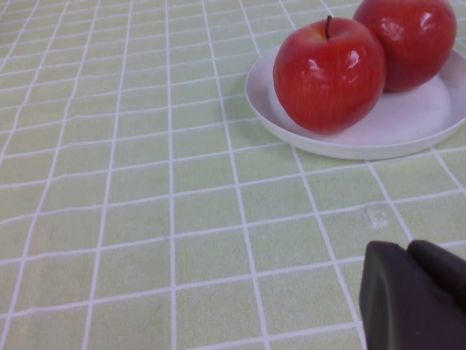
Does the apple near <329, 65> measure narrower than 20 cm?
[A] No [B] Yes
[B]
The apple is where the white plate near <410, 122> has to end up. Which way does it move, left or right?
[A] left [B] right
[A]
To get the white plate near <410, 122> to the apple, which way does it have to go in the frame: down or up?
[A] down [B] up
[B]
